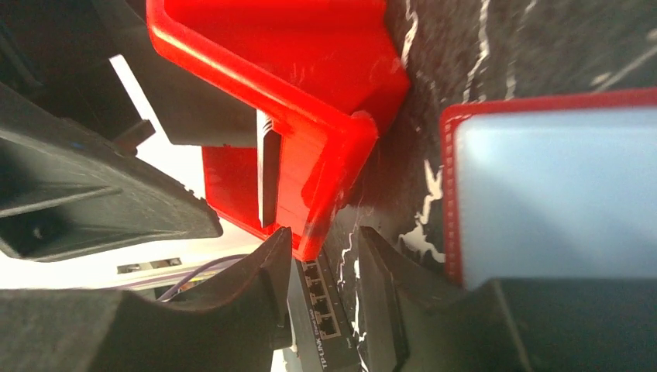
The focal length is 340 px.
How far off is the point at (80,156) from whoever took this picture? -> 4.1 inches
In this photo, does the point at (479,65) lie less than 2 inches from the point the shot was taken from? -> No
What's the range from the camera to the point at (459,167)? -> 3.1 inches
